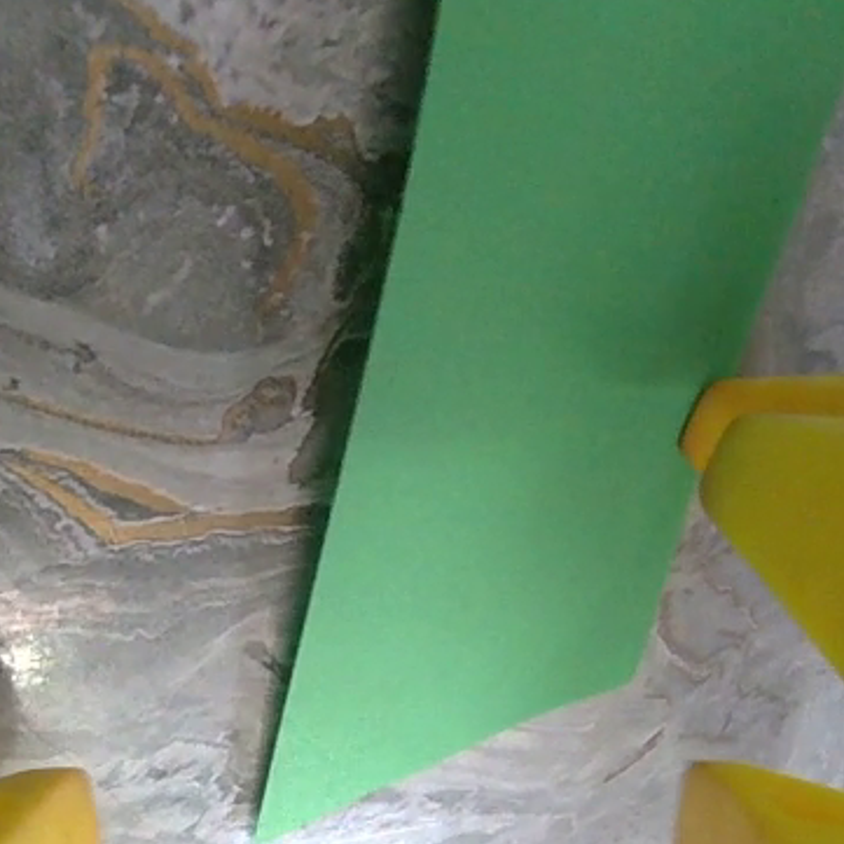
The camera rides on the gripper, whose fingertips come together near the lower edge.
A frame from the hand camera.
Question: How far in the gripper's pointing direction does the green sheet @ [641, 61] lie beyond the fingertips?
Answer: 6.1 cm

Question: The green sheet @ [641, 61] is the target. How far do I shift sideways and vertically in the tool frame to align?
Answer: 3.3 cm to the right, 6.9 cm up

